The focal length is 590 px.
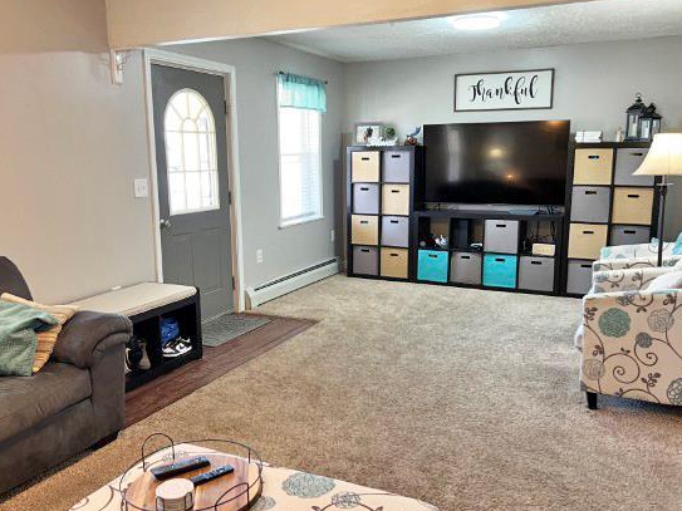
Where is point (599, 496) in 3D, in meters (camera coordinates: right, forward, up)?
(1.05, 2.38, -0.98)

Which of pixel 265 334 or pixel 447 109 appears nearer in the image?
pixel 265 334

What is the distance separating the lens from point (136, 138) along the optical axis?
401cm

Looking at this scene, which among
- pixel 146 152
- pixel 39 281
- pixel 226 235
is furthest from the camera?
pixel 226 235

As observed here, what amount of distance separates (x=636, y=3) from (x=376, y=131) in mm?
2990

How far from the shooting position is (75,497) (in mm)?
2414

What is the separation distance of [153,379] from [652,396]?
2858 mm

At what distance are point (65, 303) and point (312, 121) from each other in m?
3.56

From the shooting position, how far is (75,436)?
2661 millimetres

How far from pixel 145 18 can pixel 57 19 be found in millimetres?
495

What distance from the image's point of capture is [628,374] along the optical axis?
3.02 m

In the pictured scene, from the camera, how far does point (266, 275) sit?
222 inches

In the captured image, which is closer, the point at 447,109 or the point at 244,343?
the point at 244,343

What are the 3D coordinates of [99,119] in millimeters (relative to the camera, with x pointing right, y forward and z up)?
(-1531, 3737, 861)

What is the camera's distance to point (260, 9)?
10.7ft

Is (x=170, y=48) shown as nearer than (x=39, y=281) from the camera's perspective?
No

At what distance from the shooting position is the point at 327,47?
19.1ft

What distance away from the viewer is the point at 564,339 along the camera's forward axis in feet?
14.3

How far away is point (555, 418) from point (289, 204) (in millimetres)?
3693

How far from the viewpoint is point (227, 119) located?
4.98m

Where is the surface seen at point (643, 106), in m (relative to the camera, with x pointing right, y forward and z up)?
(2.82, 5.44, 1.39)

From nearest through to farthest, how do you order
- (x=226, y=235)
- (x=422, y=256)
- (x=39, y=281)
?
1. (x=39, y=281)
2. (x=226, y=235)
3. (x=422, y=256)

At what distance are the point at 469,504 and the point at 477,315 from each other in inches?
110
